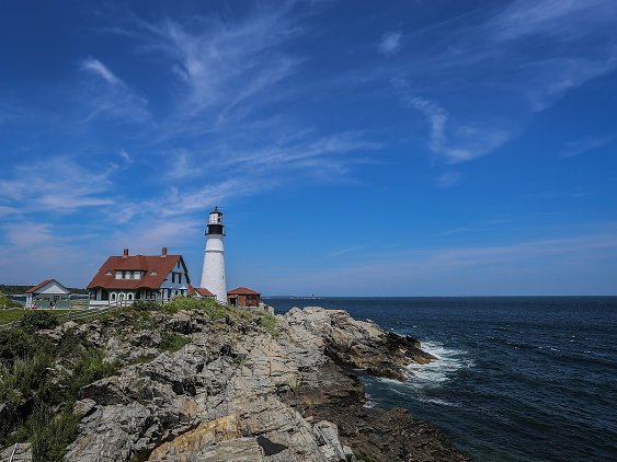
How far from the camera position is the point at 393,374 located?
1626 inches

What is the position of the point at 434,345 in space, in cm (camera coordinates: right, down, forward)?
(1932, 1765, 6471)

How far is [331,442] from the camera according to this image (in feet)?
62.4

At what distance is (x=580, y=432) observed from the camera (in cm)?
2813

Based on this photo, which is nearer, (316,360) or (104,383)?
(104,383)

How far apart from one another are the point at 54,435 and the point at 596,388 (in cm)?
4370

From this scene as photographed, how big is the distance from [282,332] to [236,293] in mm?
14779

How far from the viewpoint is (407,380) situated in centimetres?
4059

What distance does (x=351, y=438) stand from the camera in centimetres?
2305

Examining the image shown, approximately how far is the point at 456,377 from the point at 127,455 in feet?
111

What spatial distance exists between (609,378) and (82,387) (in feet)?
157

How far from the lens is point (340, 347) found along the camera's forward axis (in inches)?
1919

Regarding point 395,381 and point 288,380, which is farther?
point 395,381

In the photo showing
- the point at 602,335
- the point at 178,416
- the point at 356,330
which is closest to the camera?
the point at 178,416

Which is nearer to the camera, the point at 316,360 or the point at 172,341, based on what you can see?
the point at 172,341

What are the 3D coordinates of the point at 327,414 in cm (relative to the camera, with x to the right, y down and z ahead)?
(116, 1160, 2646)

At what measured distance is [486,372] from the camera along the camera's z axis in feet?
148

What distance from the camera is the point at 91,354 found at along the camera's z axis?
2687cm

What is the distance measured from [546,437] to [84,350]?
3032 cm

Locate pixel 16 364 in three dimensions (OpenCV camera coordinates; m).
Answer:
(-15.78, 7.23, 22.48)

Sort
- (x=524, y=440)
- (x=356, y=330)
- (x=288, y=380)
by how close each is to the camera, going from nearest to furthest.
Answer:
(x=524, y=440) < (x=288, y=380) < (x=356, y=330)

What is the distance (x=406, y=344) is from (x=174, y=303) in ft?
102

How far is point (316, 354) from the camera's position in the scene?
40.5 meters
